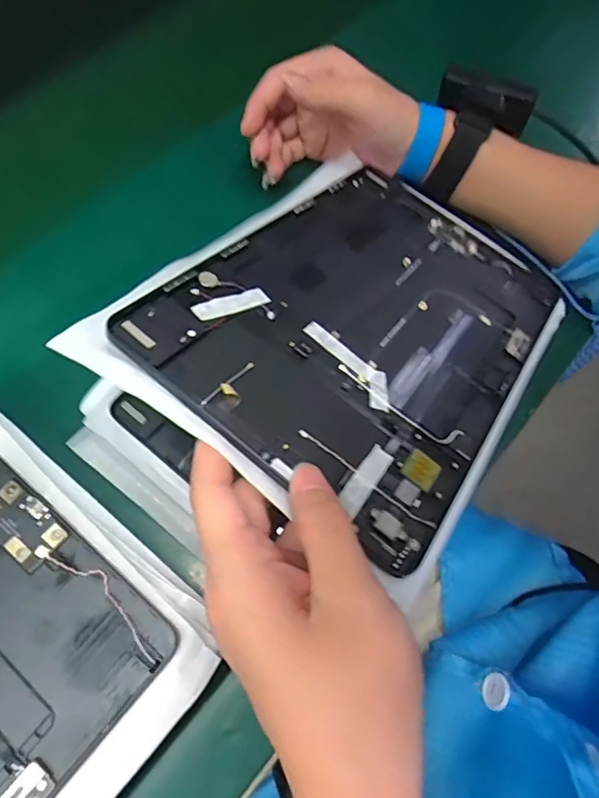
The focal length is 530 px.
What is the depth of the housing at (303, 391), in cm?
30.5
